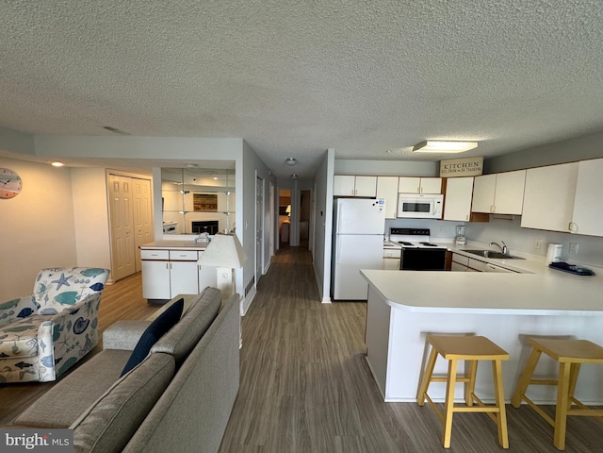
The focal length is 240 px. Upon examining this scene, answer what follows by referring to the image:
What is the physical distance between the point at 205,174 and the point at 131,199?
1971 mm

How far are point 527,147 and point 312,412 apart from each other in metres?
4.06

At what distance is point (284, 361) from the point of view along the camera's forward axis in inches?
90.8

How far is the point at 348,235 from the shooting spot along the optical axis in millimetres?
3740

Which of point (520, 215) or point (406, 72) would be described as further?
point (520, 215)

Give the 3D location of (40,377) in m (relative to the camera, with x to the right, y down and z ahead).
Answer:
(-2.09, 1.21, 1.94)

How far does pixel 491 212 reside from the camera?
346 centimetres

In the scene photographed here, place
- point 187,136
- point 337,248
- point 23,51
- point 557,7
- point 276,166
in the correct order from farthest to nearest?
point 276,166
point 337,248
point 187,136
point 23,51
point 557,7

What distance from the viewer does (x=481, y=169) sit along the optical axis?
147 inches

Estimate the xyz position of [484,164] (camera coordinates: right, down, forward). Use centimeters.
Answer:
(313, -105, 413)

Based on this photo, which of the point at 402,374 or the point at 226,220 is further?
the point at 226,220

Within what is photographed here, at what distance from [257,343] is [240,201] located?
5.58 ft

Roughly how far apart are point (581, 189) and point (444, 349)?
2298mm

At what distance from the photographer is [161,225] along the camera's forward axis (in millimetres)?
3920

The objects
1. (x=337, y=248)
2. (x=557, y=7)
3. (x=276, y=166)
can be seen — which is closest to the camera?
(x=557, y=7)

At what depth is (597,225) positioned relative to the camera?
7.47 ft

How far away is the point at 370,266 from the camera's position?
12.4 feet

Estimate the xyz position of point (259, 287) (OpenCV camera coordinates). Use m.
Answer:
(-0.76, 1.11, 4.40)

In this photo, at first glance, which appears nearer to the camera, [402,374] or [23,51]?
[23,51]

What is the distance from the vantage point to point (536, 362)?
1.72 metres

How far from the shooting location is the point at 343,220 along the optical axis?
371 centimetres

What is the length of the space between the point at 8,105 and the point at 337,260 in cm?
384

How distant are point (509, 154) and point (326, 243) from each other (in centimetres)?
301
